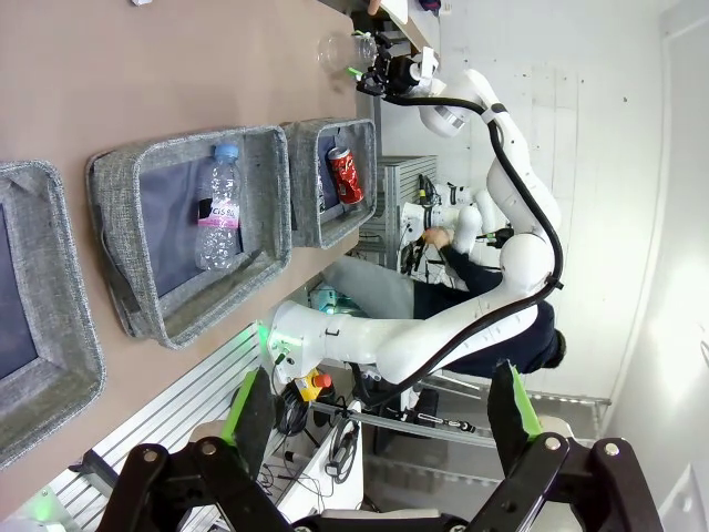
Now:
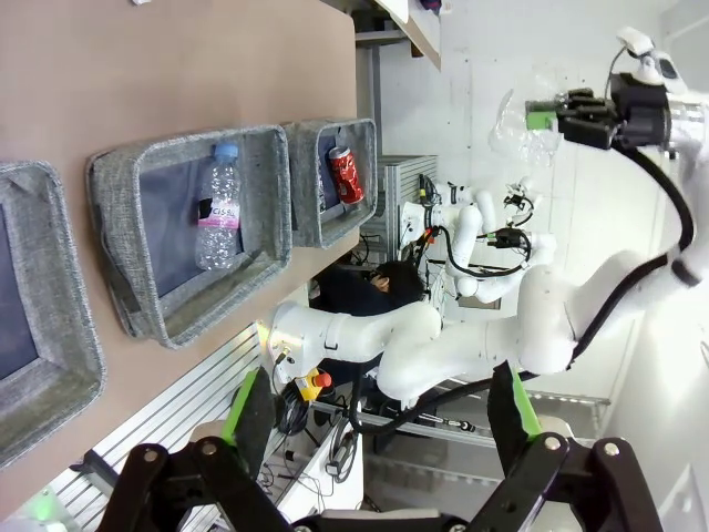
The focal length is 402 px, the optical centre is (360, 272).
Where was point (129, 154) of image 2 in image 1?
[129, 154]
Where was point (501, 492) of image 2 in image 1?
on the gripper
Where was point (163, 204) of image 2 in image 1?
[163, 204]
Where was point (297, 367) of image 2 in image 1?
[297, 367]
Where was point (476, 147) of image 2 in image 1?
[476, 148]
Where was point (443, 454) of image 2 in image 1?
[443, 455]
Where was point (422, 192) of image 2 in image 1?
[422, 192]
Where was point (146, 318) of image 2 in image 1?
[146, 318]
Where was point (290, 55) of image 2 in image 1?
[290, 56]
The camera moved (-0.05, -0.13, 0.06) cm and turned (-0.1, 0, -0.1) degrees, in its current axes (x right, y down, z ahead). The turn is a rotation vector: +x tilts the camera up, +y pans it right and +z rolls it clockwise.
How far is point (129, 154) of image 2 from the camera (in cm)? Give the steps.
Match in image 1: (129, 154)
Lens distortion: too large to triangulate
Depth ≈ 32.9 cm
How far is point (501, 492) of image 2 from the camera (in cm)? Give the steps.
Match in image 1: it moves with the camera, so can't triangulate
Depth ≈ 8.1 cm
